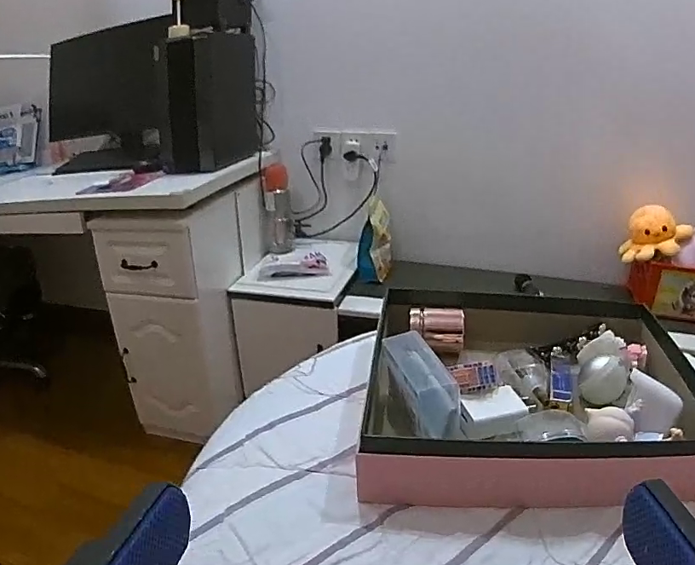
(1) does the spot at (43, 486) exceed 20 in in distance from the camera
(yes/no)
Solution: yes
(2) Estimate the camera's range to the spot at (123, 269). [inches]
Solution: 48.2
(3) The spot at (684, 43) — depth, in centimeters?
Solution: 113.7
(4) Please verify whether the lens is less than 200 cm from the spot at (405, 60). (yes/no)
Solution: yes
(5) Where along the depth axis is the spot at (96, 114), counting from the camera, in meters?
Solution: 1.508
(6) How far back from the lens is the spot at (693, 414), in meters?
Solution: 0.357
